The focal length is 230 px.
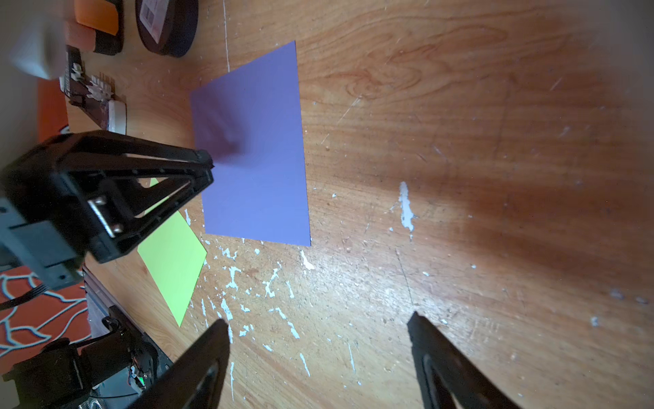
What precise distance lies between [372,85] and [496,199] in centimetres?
9.2

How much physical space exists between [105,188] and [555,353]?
0.268 meters

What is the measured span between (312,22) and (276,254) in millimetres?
172

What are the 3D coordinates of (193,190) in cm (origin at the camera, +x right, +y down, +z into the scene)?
(-10.7, -0.8, 19.4)

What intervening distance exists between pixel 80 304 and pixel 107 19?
2.239 feet

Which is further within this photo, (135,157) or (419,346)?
(135,157)

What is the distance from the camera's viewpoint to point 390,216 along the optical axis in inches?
5.80

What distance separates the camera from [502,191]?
0.379 ft

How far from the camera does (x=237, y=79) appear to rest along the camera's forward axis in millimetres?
209

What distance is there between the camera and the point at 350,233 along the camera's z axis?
164 millimetres

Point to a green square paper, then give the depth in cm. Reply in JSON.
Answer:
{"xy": [173, 258], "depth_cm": 31.6}

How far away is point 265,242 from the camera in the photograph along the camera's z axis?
21.3cm

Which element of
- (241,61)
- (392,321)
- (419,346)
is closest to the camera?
(419,346)

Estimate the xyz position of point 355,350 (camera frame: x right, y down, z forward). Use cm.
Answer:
(2.7, 10.6, 17.3)

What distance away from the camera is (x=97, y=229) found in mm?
148

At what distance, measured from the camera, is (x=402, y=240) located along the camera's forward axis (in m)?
0.145

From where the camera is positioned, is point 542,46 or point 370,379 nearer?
point 542,46

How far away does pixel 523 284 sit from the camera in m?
0.115
